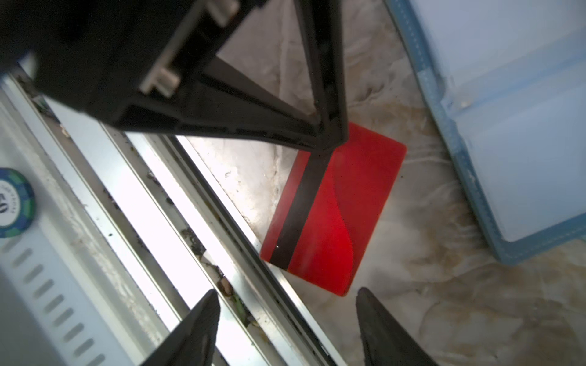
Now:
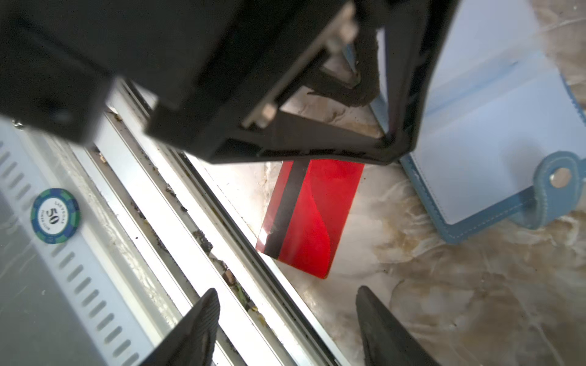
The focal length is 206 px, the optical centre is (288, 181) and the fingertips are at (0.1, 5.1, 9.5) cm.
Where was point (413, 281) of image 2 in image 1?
[450, 305]
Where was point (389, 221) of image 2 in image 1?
[428, 232]
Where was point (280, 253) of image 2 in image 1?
[290, 263]
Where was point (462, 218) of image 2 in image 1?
[525, 235]
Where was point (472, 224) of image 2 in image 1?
[536, 242]
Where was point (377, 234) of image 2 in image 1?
[412, 246]
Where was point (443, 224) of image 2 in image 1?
[499, 240]
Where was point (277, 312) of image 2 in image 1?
[282, 329]
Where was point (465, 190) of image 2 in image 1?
[531, 199]
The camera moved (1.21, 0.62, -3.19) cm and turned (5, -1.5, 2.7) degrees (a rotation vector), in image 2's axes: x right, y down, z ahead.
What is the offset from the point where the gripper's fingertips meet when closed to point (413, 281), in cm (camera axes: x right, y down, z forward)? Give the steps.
Same point in image 1: (450, 305)
Lens distortion: small
Without the rotation = (450, 305) rotated by (-5, 1.5, -2.7) degrees = (475, 325)
Shift in x = 475 - 413 = 62 px
Pixels from centre = 475 - 288 = 187 px
Depth = (focal length · move right - pixels from centre · move ahead) / shift = (206 · 1.21 - 187 · (-3.19)) / 62 = (249.26 - (-596.53)) / 62 = 845.79 / 62 = 13.6 cm
Right of the camera ≈ 8.3 cm
Down from the camera ≈ 6.2 cm
From the fingertips = (right, down, depth) - fingertips = (8.3, 6.2, 13.6) - (0.1, 5.1, 9.5) = (8.2, 1.1, 4.1) cm
Between the fingers? no
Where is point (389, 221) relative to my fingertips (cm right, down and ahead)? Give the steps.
Same point in image 1: (428, 232)
Lens distortion: small
Without the rotation = (428, 232) rotated by (-5, 1.5, -2.7) degrees = (442, 246)
Shift in x = 442 - 389 = 53 px
Pixels from centre = 442 - 288 = 154 px
Depth = (focal length · move right - pixels from centre · move ahead) / shift = (206 · 1.21 - 154 · (-3.19)) / 53 = (249.26 - (-491.26)) / 53 = 740.52 / 53 = 14.0 cm
Right of the camera ≈ 6.9 cm
Down from the camera ≈ 2.5 cm
From the fingertips = (right, down, depth) - fingertips = (6.9, 2.5, 14.0) - (0.1, 5.1, 9.5) = (6.8, -2.6, 4.5) cm
Between the fingers? no
